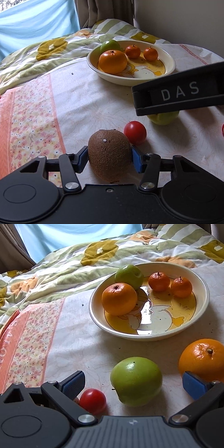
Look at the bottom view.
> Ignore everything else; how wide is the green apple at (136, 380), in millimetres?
50
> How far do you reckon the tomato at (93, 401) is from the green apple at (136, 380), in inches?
2.4
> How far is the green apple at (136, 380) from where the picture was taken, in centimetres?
14.9
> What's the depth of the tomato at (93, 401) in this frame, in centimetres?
16.7
